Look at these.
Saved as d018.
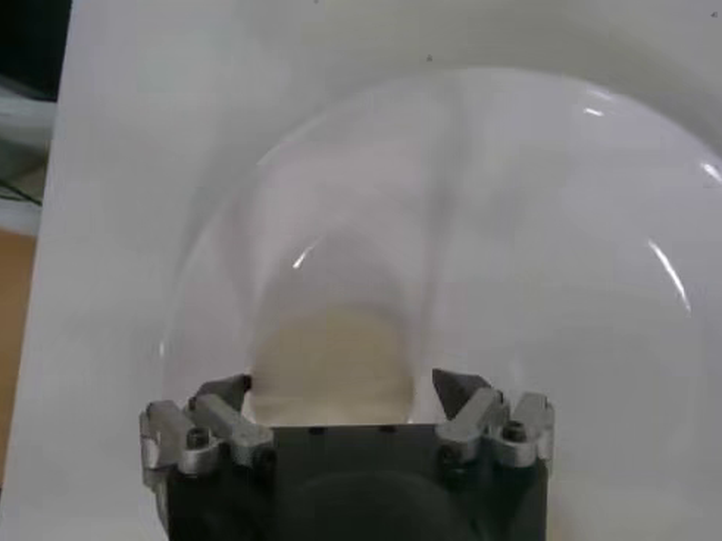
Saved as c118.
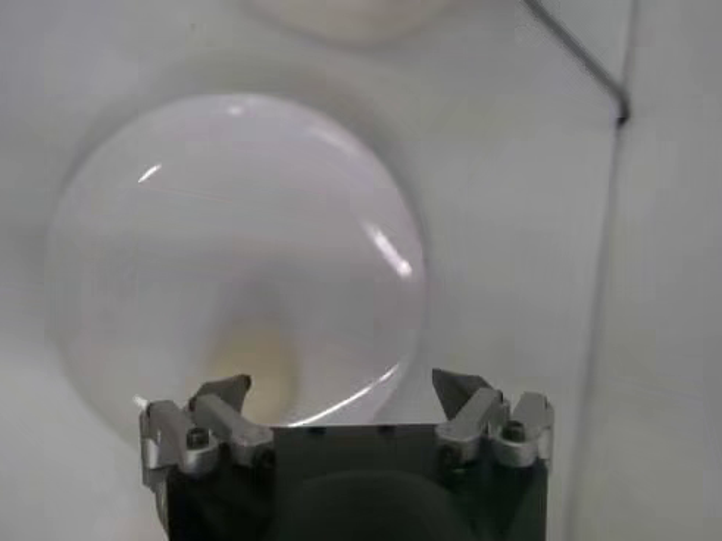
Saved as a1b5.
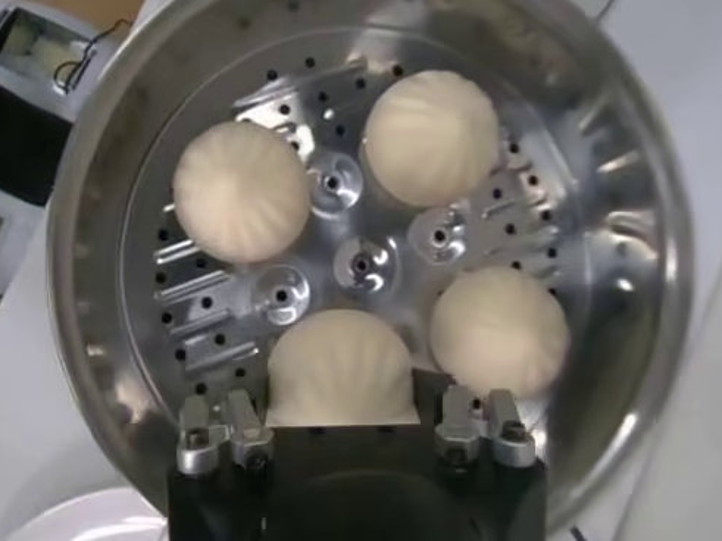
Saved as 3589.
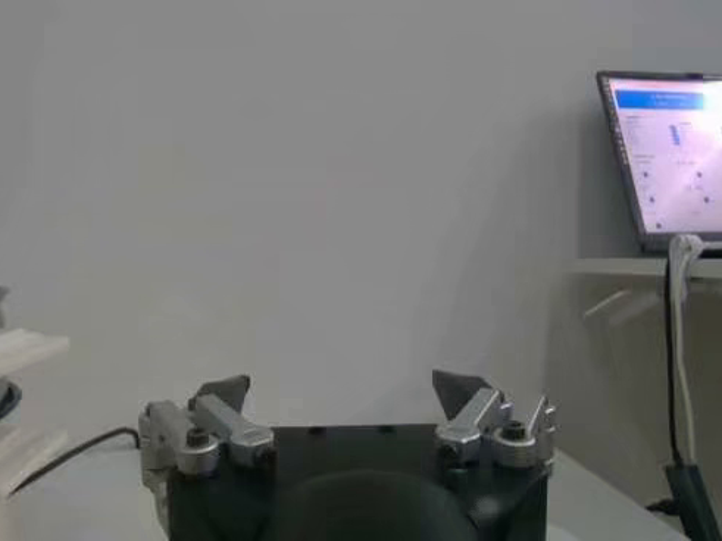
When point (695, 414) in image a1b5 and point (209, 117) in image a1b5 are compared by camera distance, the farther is point (695, 414) in image a1b5.
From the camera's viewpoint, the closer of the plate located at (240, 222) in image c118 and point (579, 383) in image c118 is the plate located at (240, 222) in image c118.
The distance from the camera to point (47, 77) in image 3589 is 55.0 cm.
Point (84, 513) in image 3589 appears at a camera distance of 42.9 cm.
